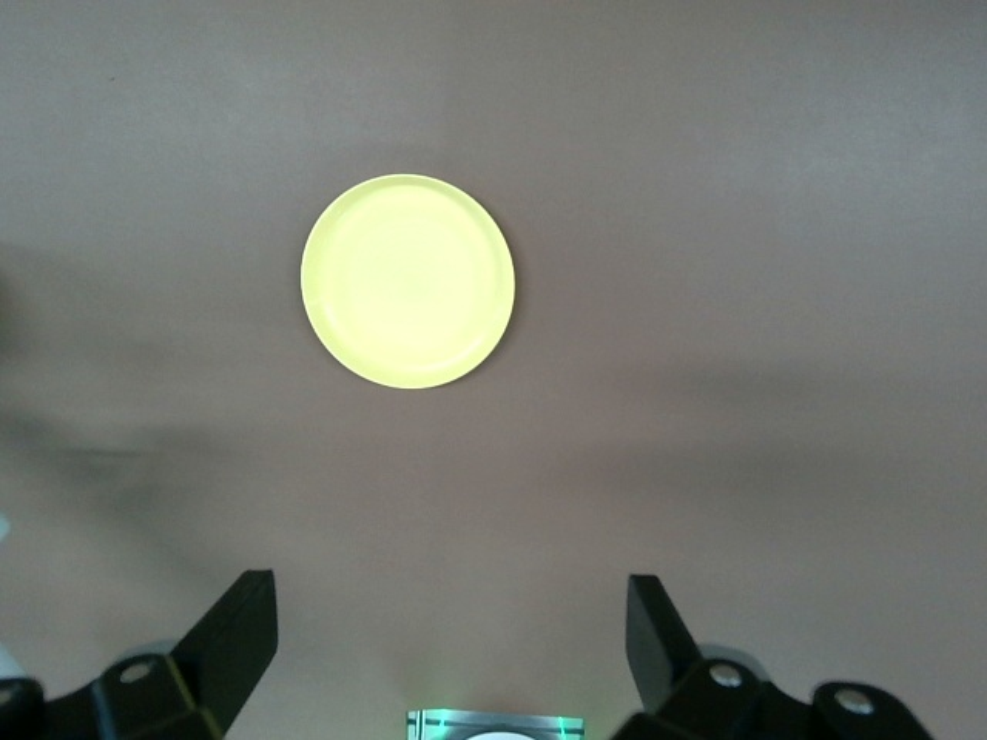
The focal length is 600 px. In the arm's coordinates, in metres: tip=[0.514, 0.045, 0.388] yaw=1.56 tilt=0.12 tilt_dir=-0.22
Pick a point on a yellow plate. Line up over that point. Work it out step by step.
Yellow plate: pixel (407, 282)
Going straight down, the gripper lands at: (490, 343)
Gap right in the picture ≈ -0.074 m
Gap up in the picture ≈ 0.053 m
Picture right, in the arm's axes = (cos(yaw), sin(yaw)) = (cos(1.56), sin(1.56)) = (0.011, 1.000)
Picture up, in the arm's axes = (-sin(yaw), cos(yaw)) = (-1.000, 0.011)
Move = gap right * picture right + gap up * picture up = -0.074 * (0.011, 1.000) + 0.053 * (-1.000, 0.011) = (-0.054, -0.073) m
New position = tip + move = (0.514, 0.045) + (-0.054, -0.073) = (0.460, -0.028) m
Length of the move = sqrt((-0.054)^2 + (-0.073)^2) = 0.091 m
Lined up before moving (within 0.02 m)? 0.091 >= 0.02, so no
